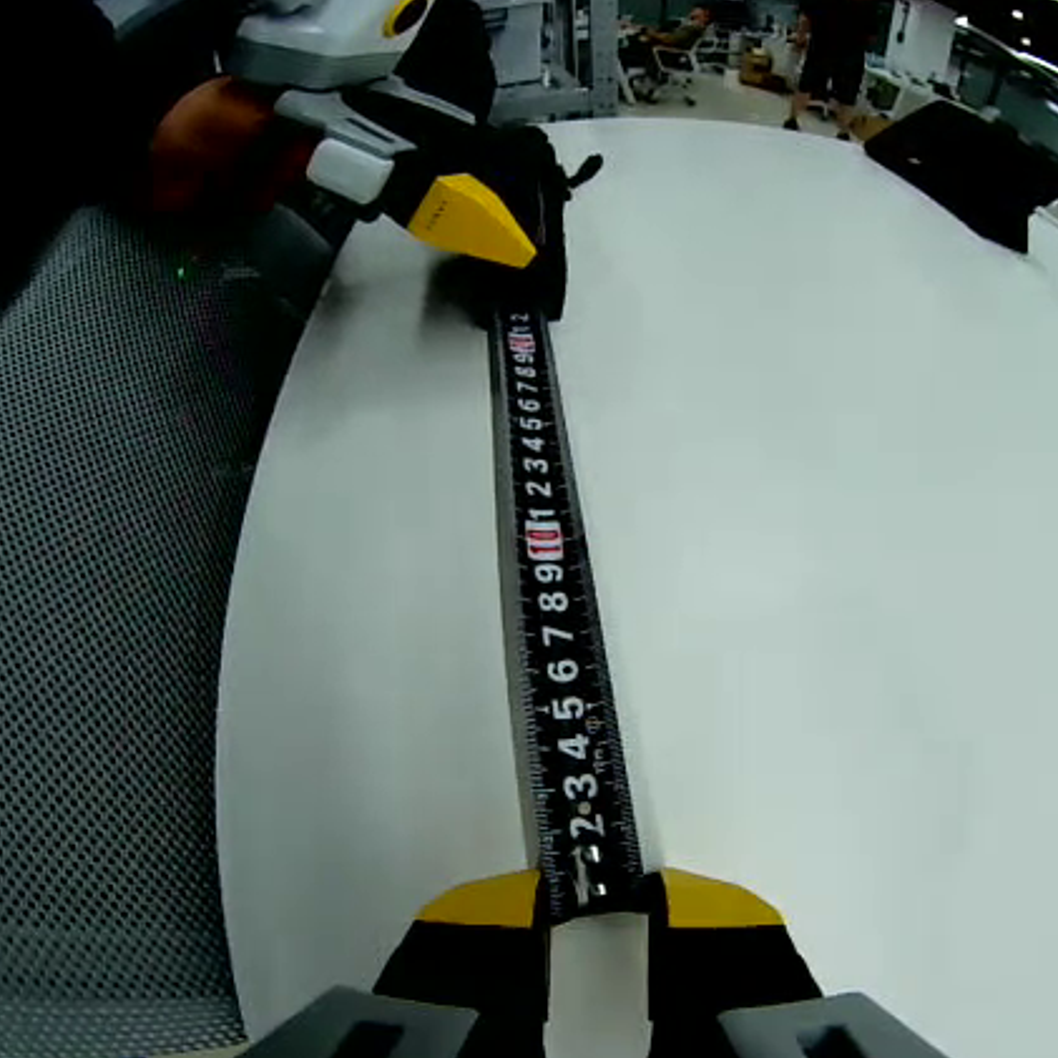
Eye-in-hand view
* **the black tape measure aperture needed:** 2.3 cm
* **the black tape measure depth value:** 12.0 cm
